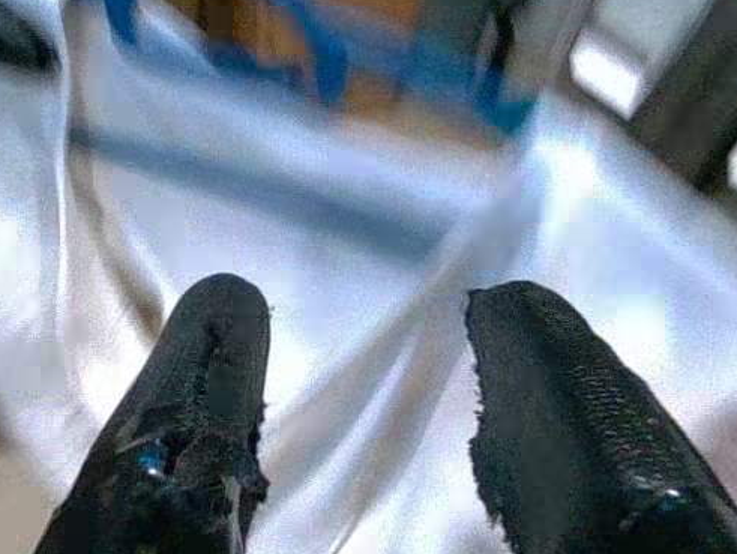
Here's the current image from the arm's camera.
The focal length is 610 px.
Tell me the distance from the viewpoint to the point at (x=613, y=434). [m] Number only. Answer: 0.064
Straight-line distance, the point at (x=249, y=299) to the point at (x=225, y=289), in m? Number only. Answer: 0.004
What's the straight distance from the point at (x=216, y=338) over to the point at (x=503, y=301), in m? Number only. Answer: 0.044
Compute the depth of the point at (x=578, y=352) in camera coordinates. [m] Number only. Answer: 0.074
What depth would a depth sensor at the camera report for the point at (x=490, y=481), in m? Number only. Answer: 0.084
